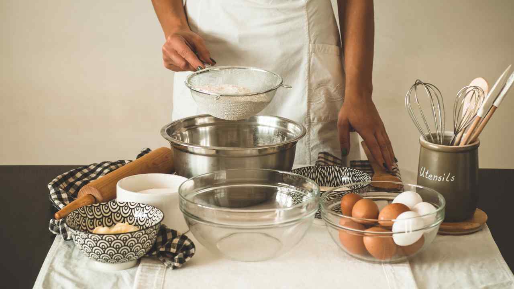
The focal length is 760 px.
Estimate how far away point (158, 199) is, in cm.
117.1
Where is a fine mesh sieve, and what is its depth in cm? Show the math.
Position in the image: (234, 101)
Opposite edges: (190, 91), (290, 87)
Apparent size = sqrt((290 - 190)^2 + (91 - 87)^2) = 100 px
Real size: about 18.5 cm
Depth = focal length * real size / apparent size = 760 * 18.5 / 100 = 140.6 cm
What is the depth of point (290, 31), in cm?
163.7
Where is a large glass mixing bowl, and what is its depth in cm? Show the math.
Position in the image: (249, 212)
Opposite edges: (182, 212), (315, 210)
Apparent size = sqrt((315 - 182)^2 + (212 - 210)^2) = 133 px
Real size: about 19.5 cm
Depth = focal length * real size / apparent size = 760 * 19.5 / 133 = 111.4 cm
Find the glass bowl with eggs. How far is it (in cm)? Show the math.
Position in the image: (382, 219)
Opposite edges: (321, 217), (443, 219)
Apparent size = sqrt((443 - 321)^2 + (219 - 217)^2) = 122 px
Real size: about 17.8 cm
Depth = focal length * real size / apparent size = 760 * 17.8 / 122 = 110.9 cm
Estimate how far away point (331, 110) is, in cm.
168.6
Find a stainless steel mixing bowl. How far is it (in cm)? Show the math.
Position in the image: (231, 143)
Opposite edges: (171, 145), (304, 134)
Apparent size = sqrt((304 - 171)^2 + (145 - 134)^2) = 133 px
Real size: about 24.6 cm
Depth = focal length * real size / apparent size = 760 * 24.6 / 133 = 140.6 cm
